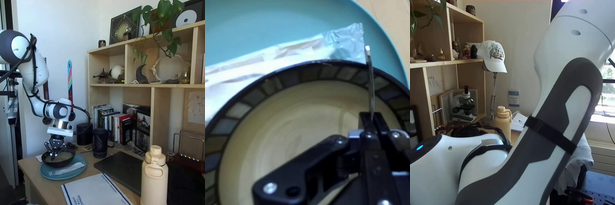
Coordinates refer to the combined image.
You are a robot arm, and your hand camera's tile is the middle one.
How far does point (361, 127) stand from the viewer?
0.486 ft

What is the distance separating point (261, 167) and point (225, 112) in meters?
0.075

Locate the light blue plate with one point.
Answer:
(227,25)

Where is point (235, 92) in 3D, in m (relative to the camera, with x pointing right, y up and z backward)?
(-0.061, 0.009, -0.186)

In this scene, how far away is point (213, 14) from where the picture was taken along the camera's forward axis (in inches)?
7.24

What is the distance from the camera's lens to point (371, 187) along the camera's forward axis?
74 mm

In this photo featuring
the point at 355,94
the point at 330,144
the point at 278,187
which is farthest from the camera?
the point at 355,94

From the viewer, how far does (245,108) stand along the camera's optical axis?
154mm

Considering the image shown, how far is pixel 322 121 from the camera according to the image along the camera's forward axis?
7.87 inches

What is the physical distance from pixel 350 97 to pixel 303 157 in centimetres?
9.7

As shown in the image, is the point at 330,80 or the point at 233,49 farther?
the point at 233,49

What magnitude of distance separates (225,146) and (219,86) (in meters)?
0.053

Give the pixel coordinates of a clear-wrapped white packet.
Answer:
(233, 78)

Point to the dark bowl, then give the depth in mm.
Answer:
(324, 70), 153 mm

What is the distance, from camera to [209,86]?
18.4cm

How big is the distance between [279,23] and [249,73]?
0.054 metres

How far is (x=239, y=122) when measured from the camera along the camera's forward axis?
0.161 meters

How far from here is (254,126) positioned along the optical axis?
178mm

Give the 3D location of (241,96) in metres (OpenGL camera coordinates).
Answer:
(-0.042, 0.004, -0.142)

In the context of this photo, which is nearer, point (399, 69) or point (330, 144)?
point (330, 144)

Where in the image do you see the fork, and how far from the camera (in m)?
(371, 88), 0.164 m
